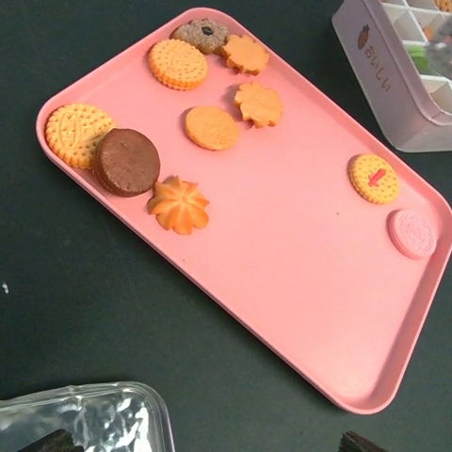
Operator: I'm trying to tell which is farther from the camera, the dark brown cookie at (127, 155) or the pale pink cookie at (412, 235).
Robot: The pale pink cookie is further.
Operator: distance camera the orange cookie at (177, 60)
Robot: 33 centimetres or so.
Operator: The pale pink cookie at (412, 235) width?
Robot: That'd be about 5 centimetres.
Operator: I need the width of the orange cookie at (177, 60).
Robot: Maybe 5 centimetres.
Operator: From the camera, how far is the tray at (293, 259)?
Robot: Estimated at 30 centimetres.
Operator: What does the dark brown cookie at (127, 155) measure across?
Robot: Looks like 4 centimetres.
